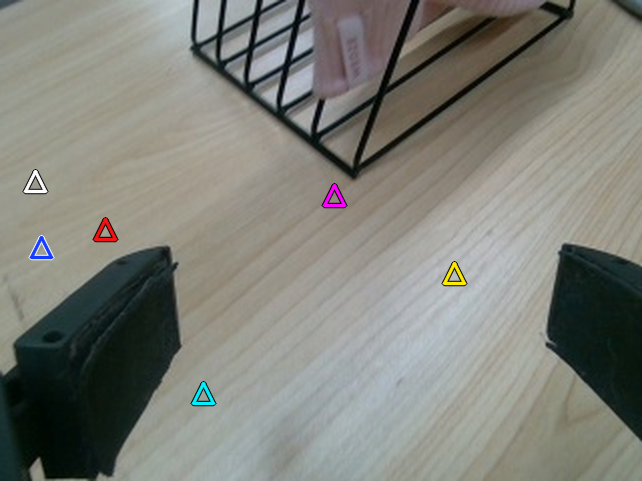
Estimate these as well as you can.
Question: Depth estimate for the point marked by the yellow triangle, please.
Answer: It's 0.185 m away.

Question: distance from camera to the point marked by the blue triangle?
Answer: About 0.211 m.

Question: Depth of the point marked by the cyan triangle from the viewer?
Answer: The depth is 0.166 m.

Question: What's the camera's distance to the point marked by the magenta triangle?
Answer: Roughly 0.214 m.

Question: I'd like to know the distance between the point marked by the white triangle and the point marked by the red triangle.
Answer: It's about 0.062 m.

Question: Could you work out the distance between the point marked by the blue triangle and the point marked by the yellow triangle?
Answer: About 0.197 m, straight-line.

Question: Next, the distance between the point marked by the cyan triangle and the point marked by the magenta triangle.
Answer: roughly 0.107 m

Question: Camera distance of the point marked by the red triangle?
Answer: The camera is 0.214 m from the point marked by the red triangle.

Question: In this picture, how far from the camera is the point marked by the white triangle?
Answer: 0.236 m or so.

